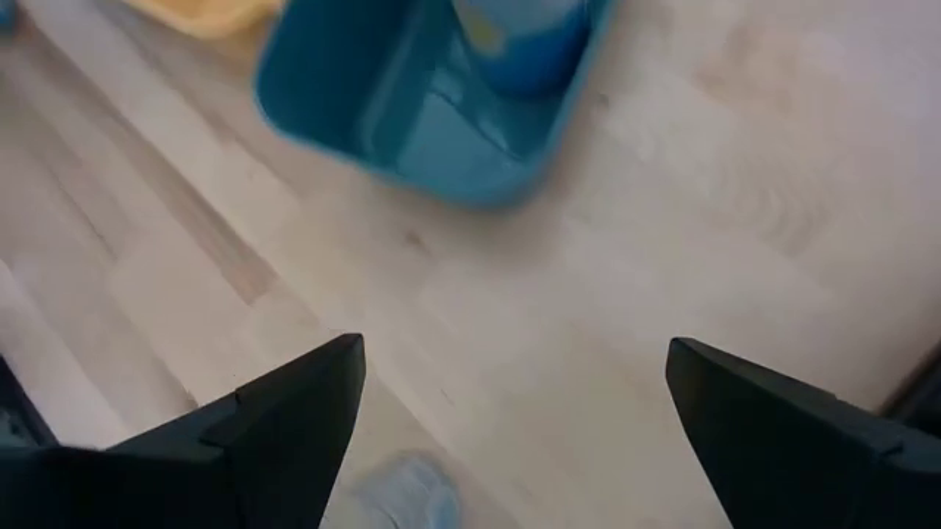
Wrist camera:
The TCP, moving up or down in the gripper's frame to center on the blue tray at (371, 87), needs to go 5.7 centimeters up.
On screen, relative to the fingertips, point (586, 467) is lower.
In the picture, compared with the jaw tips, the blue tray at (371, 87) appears higher.
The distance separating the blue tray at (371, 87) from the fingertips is 22.8 centimeters.
